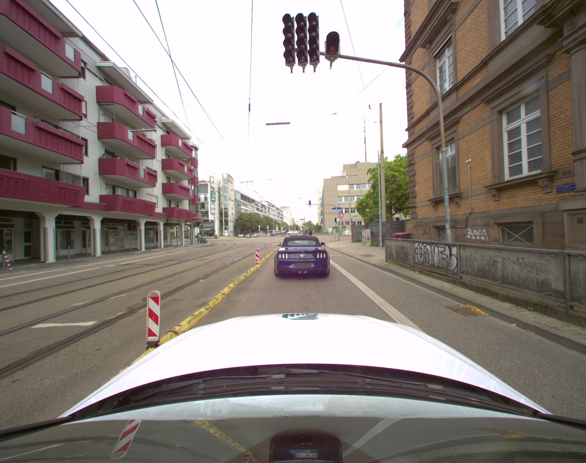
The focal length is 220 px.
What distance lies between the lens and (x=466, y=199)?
8.52 metres

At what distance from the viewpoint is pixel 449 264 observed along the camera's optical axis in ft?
18.8

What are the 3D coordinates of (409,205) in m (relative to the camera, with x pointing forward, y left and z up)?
(12.27, -6.31, 1.36)

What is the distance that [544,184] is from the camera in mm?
5863

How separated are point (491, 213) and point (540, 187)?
1.56 m

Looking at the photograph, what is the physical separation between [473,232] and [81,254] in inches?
1099

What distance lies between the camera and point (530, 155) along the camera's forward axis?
21.2ft

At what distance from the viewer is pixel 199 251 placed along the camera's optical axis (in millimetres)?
19816

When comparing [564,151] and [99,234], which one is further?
[99,234]

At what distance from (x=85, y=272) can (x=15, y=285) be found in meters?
2.16

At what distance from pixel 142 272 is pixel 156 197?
18.4m

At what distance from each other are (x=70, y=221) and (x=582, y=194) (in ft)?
95.7

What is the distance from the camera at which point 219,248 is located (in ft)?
77.1

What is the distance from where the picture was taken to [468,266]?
5.11 metres

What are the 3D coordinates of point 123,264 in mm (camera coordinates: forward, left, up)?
(12252, 9704, -1895)

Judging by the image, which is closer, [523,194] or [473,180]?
[523,194]

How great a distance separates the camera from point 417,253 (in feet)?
23.3

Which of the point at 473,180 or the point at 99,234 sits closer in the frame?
the point at 473,180

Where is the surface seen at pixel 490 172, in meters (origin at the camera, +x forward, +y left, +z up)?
(7.50, -6.61, 1.95)

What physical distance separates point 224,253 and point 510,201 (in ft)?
53.0

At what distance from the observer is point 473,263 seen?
195 inches

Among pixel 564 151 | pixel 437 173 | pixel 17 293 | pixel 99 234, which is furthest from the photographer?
pixel 99 234

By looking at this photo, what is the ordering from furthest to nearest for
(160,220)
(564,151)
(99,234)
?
(160,220)
(99,234)
(564,151)
